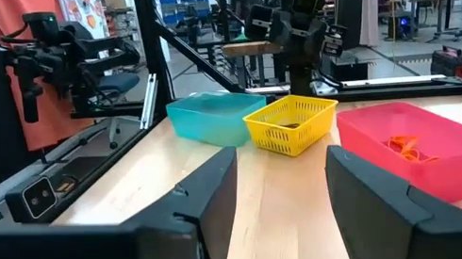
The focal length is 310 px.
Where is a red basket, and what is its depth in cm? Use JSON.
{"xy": [452, 177], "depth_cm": 33.6}
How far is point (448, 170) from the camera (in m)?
0.332
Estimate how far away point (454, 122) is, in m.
0.420
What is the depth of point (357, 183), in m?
0.080
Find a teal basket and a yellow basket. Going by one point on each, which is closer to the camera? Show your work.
Teal basket: at (219, 132), depth ≈ 55.8 cm
Yellow basket: at (278, 127), depth ≈ 49.2 cm
Depths: 49.2 < 55.8
Closer: yellow basket
